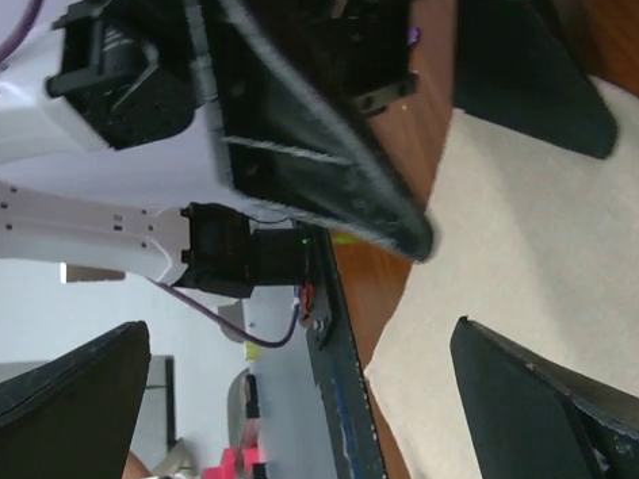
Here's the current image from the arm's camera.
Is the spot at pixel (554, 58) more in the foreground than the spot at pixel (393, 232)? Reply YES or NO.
NO

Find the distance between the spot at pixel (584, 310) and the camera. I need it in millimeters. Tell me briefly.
Close to 205 millimeters.

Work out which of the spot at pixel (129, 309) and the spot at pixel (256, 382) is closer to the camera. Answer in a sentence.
I'd say the spot at pixel (256, 382).

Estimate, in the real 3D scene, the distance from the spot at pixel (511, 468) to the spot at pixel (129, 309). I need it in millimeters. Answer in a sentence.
It comes to 2737 millimeters.

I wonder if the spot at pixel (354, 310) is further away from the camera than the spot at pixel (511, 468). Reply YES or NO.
YES

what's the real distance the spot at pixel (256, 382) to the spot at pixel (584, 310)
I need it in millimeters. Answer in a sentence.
The distance is about 823 millimeters.

